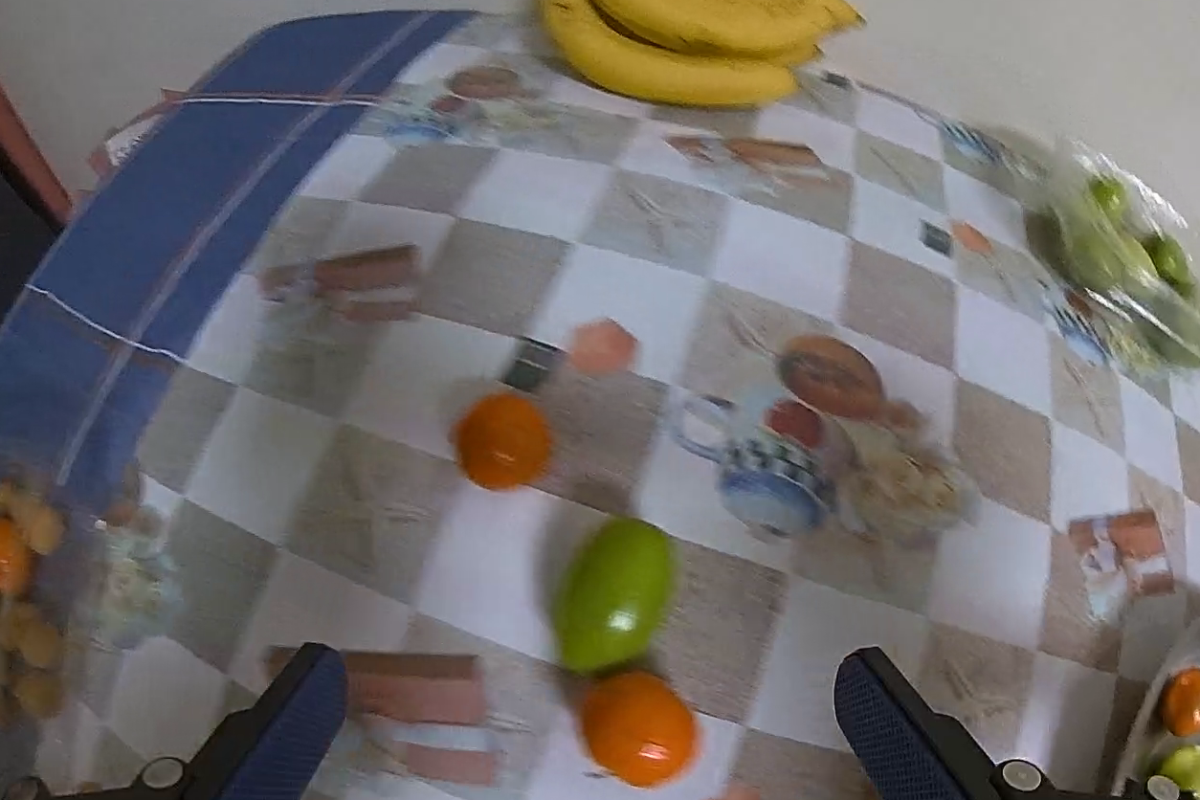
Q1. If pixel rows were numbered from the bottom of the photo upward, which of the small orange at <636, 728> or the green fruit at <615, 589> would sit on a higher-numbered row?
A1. the green fruit

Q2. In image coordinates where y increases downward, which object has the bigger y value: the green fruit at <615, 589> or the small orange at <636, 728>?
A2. the small orange

